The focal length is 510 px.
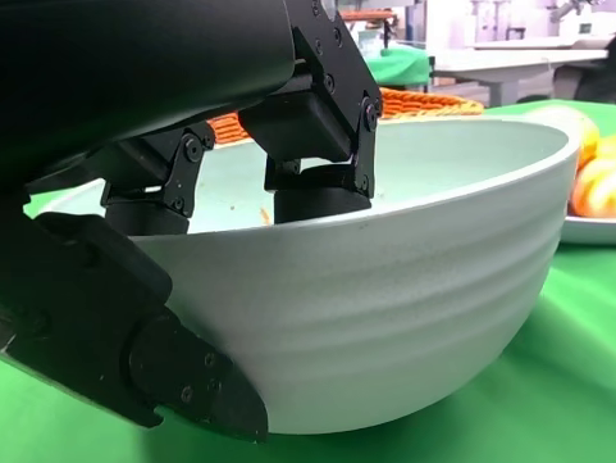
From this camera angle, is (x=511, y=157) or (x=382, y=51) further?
(x=382, y=51)

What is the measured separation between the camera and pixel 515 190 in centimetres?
13.9

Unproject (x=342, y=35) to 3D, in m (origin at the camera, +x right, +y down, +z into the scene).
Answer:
(0.010, -0.057, 0.145)

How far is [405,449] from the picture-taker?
188mm

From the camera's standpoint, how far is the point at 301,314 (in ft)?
0.44

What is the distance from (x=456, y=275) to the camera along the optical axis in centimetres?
14.0

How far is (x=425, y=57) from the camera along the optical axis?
3.617 feet

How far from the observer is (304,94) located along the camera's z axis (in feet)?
0.45

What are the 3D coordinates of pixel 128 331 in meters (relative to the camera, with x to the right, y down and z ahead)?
(-0.037, 0.021, 0.104)

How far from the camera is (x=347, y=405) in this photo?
156 millimetres

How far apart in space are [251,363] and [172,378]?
0.112ft

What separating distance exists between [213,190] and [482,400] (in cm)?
19.9

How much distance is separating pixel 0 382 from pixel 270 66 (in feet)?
0.75

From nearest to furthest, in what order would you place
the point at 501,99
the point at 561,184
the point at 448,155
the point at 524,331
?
the point at 561,184 < the point at 524,331 < the point at 448,155 < the point at 501,99

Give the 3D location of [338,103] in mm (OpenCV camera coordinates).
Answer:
(9, -36, 141)

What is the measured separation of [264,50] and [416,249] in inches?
2.54

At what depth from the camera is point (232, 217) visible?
0.32 m

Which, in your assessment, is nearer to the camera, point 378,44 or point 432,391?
point 432,391

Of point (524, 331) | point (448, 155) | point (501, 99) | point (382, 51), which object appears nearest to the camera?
point (524, 331)

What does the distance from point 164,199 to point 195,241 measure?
0.05 meters

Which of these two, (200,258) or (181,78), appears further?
(200,258)

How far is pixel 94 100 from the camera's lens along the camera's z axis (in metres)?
0.07

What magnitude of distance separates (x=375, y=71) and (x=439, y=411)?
3.040ft
